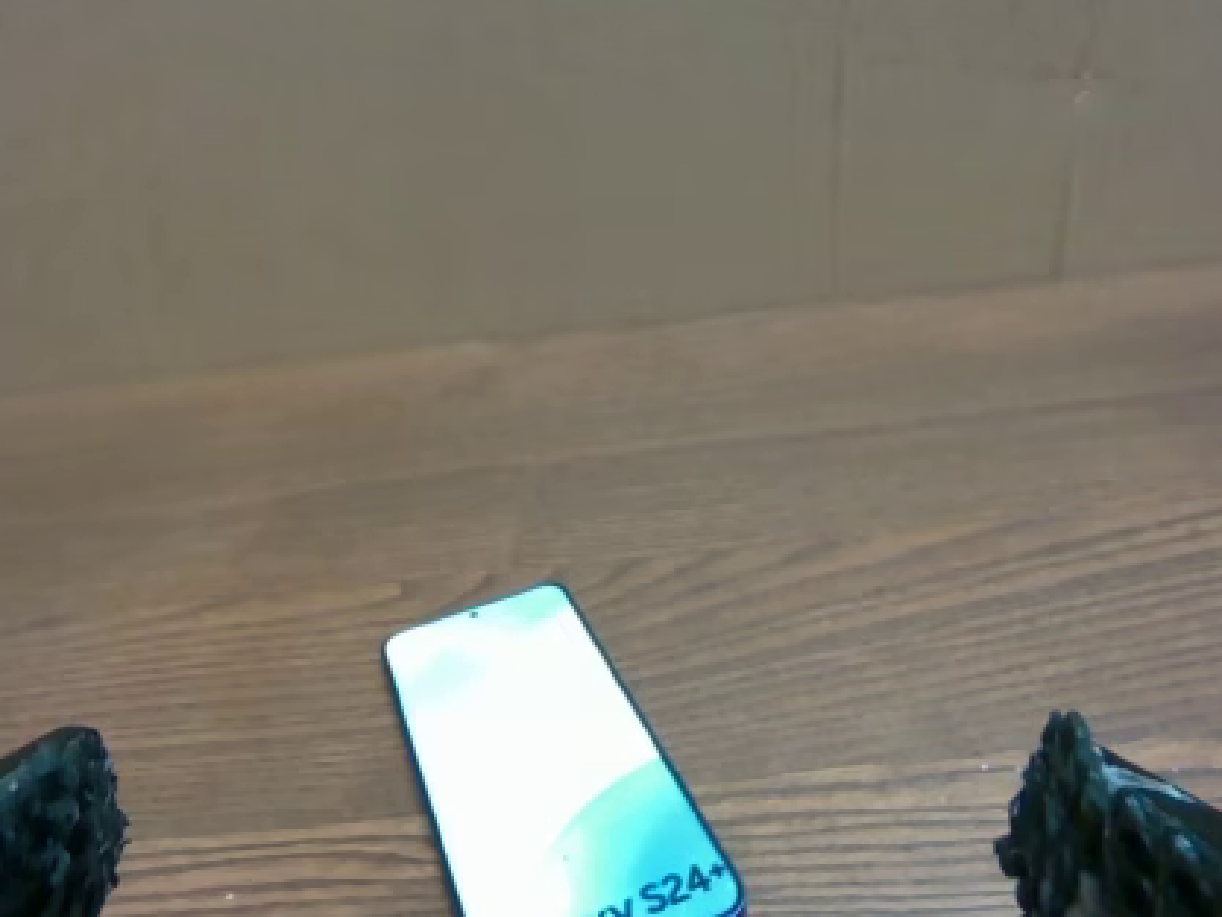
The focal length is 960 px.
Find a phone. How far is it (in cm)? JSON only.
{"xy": [596, 883], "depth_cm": 26.3}
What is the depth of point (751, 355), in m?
0.566
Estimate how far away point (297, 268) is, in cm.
60.4
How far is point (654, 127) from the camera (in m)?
0.570
